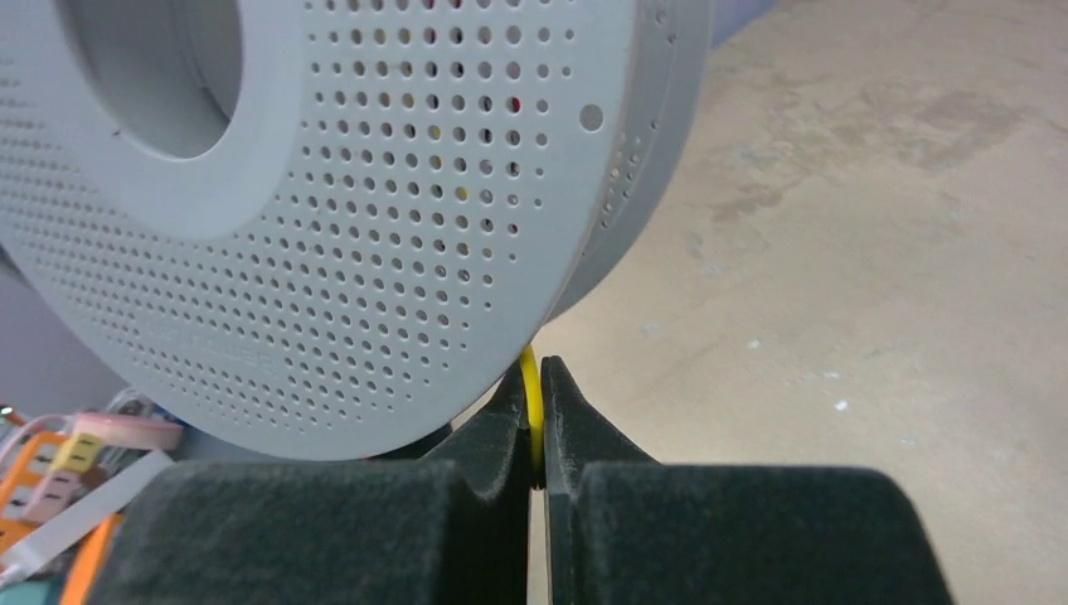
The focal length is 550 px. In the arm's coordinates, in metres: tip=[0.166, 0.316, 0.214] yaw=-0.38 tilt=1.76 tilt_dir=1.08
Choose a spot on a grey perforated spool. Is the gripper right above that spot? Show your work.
Grey perforated spool: pixel (305, 252)
Spot straight below the gripper: (538, 367)
Error right in the picture ≈ -0.017 m
Error up in the picture ≈ -0.014 m (as if seen from straight overhead; perspective puts the point's pixel above the landing spot)
Picture right, in the arm's axes = (cos(yaw), sin(yaw)) = (cos(-0.38), sin(-0.38)) = (0.929, -0.371)
Picture up, in the arm's axes = (-sin(yaw), cos(yaw)) = (0.371, 0.929)
Move = error right · picture right + error up · picture up = -0.017 · (0.929, -0.371) + (-0.014) · (0.371, 0.929) = (-0.021, -0.007) m
Target = tip + move = (0.166, 0.316) + (-0.021, -0.007) = (0.145, 0.309) m
Length of the move = √((-0.021)² + (-0.007)²) = 0.022 m
Lined up (within 0.02 m)? 0.022 ≥ 0.02, so no
